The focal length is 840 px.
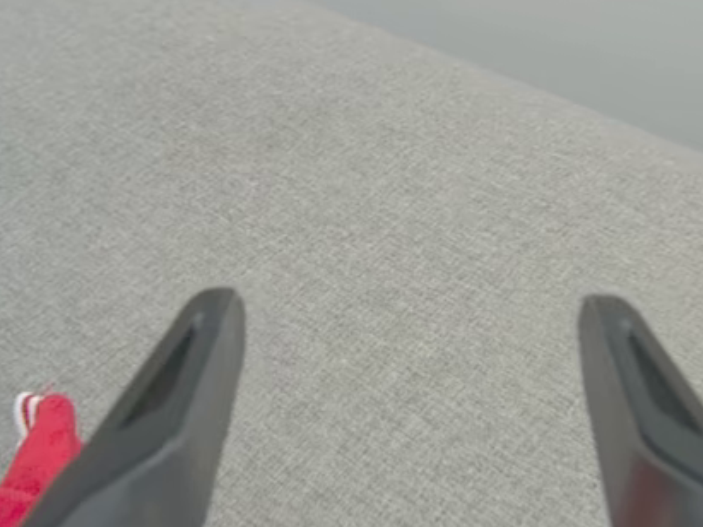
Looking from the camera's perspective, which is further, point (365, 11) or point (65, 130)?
point (365, 11)

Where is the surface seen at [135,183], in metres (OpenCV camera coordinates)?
(-0.094, -0.034, 0.367)

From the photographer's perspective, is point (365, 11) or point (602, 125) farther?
point (365, 11)

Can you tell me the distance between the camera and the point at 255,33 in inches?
18.17

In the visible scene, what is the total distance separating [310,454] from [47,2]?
356 mm

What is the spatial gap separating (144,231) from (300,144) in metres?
0.083

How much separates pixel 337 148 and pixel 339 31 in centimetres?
11.4

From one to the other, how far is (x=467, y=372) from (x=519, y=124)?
0.162 meters

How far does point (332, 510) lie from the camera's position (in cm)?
25.6

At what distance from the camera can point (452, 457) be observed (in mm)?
265

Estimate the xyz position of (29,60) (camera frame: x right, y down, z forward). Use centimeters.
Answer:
(-17.0, -10.7, 44.5)

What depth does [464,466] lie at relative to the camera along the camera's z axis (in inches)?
10.37

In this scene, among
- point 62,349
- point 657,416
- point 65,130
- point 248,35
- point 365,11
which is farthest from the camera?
point 365,11

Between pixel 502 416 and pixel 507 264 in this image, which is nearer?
pixel 502 416

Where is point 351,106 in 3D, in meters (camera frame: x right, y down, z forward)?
(0.000, -0.076, 0.406)

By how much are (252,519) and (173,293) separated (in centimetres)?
9.9

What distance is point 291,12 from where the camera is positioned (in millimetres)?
484

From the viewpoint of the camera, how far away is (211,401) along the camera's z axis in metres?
0.092

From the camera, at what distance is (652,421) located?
0.270ft

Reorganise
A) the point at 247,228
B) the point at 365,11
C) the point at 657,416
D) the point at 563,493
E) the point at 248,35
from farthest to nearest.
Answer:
1. the point at 365,11
2. the point at 248,35
3. the point at 247,228
4. the point at 563,493
5. the point at 657,416

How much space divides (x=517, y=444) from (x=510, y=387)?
2.2 cm

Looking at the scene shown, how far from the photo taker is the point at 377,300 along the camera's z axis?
0.312m

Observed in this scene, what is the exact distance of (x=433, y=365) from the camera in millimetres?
291
